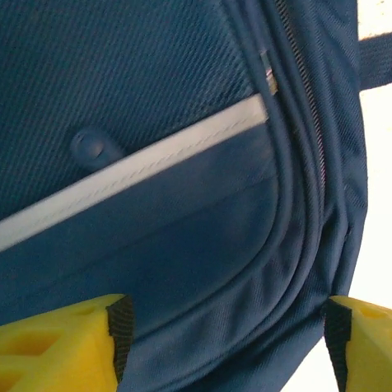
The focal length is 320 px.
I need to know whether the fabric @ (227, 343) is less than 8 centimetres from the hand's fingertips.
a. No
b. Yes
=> b.
